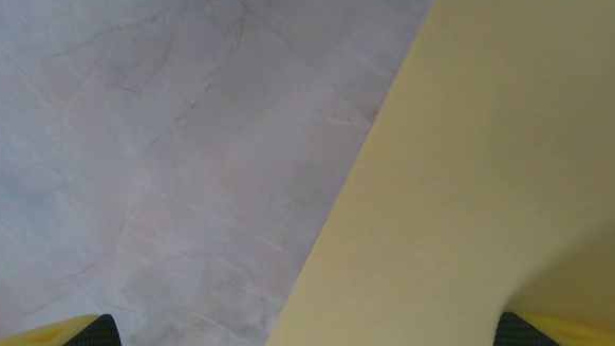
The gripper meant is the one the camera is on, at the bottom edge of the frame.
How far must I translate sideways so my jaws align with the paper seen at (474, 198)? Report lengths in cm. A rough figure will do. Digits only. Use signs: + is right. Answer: 3
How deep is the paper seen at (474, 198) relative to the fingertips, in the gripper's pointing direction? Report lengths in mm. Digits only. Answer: 6
